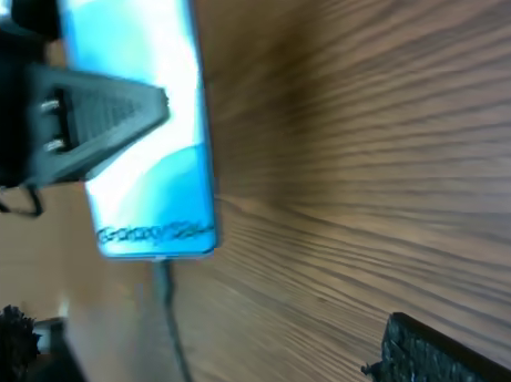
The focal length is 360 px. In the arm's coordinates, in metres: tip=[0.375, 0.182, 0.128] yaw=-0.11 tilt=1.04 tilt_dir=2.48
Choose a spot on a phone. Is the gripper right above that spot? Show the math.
Phone: pixel (131, 40)
Going straight down, the gripper lands at: (448, 277)
Error right in the picture ≈ -0.081 m
Error up in the picture ≈ 0.113 m
Picture right, in the arm's axes = (cos(yaw), sin(yaw)) = (cos(-0.11), sin(-0.11)) = (0.994, -0.110)
Picture up, in the arm's axes = (-sin(yaw), cos(yaw)) = (0.110, 0.994)
Move = error right × picture right + error up × picture up = -0.081 × (0.994, -0.110) + 0.113 × (0.110, 0.994) = (-0.068, 0.121) m
New position = tip + move = (0.375, 0.182) + (-0.068, 0.121) = (0.307, 0.303) m
Length of the move = √((-0.068)² + 0.121²) = 0.139 m
Lined up (within 0.02 m)? 0.139 ≥ 0.02, so no
